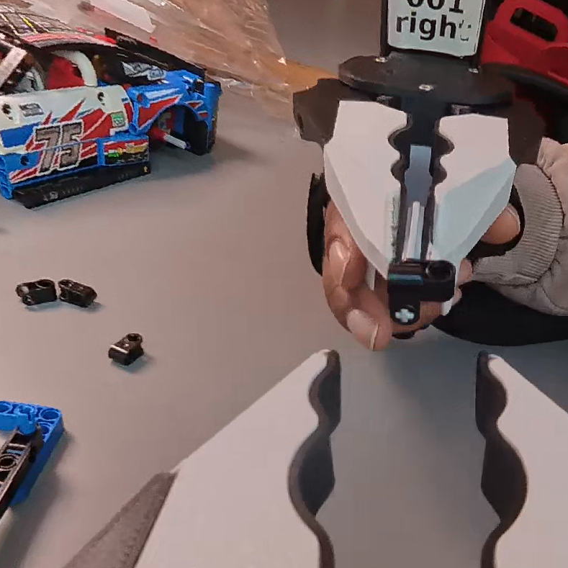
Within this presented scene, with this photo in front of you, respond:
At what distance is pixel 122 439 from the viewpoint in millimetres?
232

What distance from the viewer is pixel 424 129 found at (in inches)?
9.49

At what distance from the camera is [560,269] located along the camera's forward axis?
31.7 cm

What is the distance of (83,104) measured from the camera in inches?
16.08

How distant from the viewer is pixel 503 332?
331mm

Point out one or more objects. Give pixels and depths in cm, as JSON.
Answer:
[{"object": "white label", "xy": [435, 11], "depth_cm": 26.1}, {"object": "lego car", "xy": [61, 145], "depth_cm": 39.9}]

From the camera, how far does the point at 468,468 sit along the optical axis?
0.239 metres
